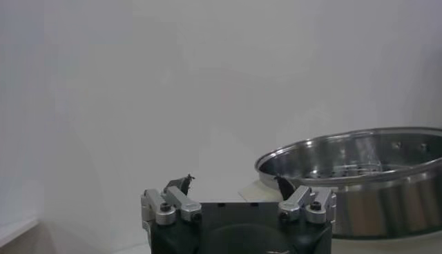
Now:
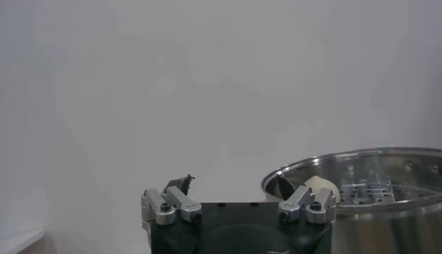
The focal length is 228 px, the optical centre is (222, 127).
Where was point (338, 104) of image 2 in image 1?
[330, 90]
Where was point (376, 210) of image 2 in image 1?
[364, 181]
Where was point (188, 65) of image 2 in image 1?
[181, 51]
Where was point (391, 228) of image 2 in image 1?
[379, 197]
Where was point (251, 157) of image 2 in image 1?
[245, 143]
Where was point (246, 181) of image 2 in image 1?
[240, 167]
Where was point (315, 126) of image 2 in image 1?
[309, 112]
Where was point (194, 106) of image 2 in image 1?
[188, 93]
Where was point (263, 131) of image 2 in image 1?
[257, 117]
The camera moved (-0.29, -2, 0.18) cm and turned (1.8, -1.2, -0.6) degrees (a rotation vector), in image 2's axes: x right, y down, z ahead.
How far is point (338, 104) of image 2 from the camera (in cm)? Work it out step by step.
In image 1: (330, 90)
Lens distortion: small
With the camera's turn undone = (330, 90) rotated by (-1.8, 1.2, 0.6) degrees = (336, 98)
Shift in y = 98 - 104 = -6 px, too small to triangulate
Depth: about 70.6 cm
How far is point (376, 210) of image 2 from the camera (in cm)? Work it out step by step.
In image 1: (364, 181)
Lens distortion: small
With the camera's turn undone = (364, 181) rotated by (-1.8, 1.2, 0.6) degrees = (371, 191)
Shift in y = 191 - 210 = -19 px
Pixels from centre = 191 - 127 = 64 px
Depth = (focal length * move down - pixels from centre * move ahead) / shift = (228 * (-2) - 64 * 0.18) / (-19) = (-456 - 11.52) / (-19) = -467.52 / (-19) = 24.6 cm
